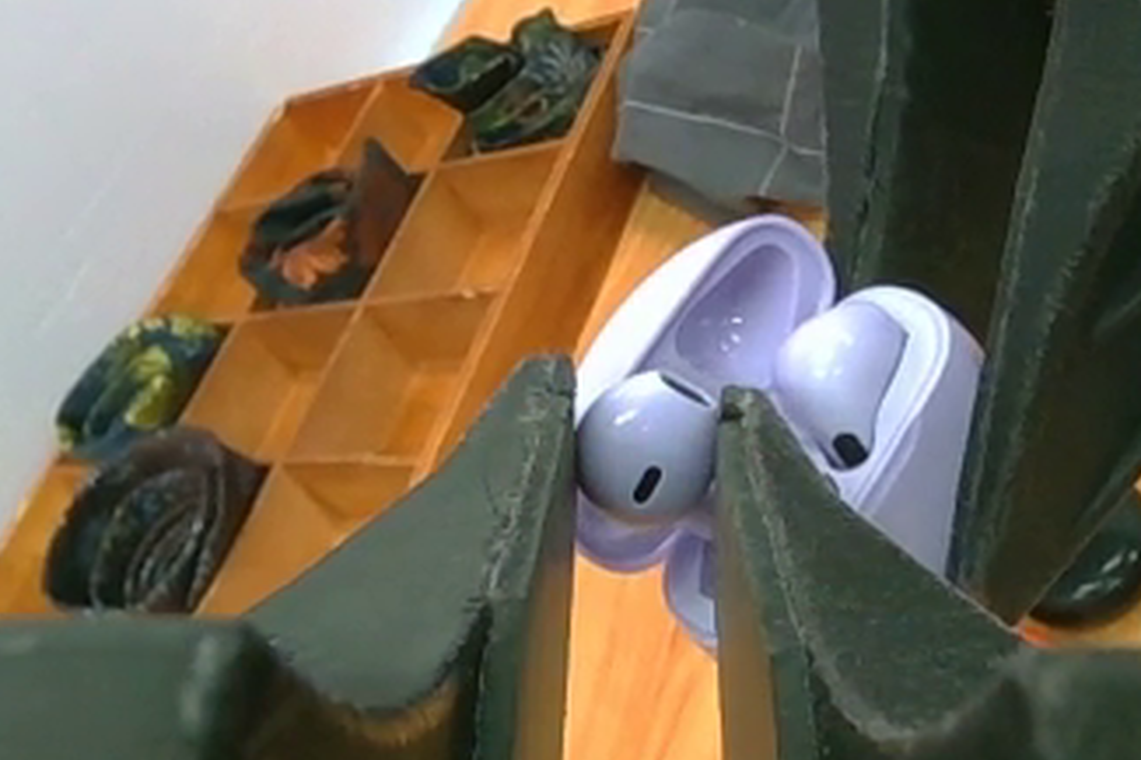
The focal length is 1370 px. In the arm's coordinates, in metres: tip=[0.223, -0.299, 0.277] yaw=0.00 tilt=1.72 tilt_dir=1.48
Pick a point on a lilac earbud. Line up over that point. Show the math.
Lilac earbud: at (838, 358)
Going straight down, the gripper lands at: (648, 403)
Error right in the image: about 0.017 m
Error up in the image: about 0.009 m
Image right, in the arm's axes = (cos(yaw), sin(yaw)) = (cos(0.00), sin(0.00)) = (1.000, 0.000)
Image up, in the arm's axes = (-sin(yaw), cos(yaw)) = (0.000, 1.000)
Move = error right * image right + error up * image up = 0.017 * (1.000, 0.000) + 0.009 * (0.000, 1.000) = (0.017, 0.009) m
New position = tip + move = (0.223, -0.299) + (0.017, 0.009) = (0.240, -0.290) m
Distance to move = sqrt(0.017^2 + 0.009^2) = 0.019 m
Already lined up (within 0.02 m)? 0.019 < 0.02, so yes
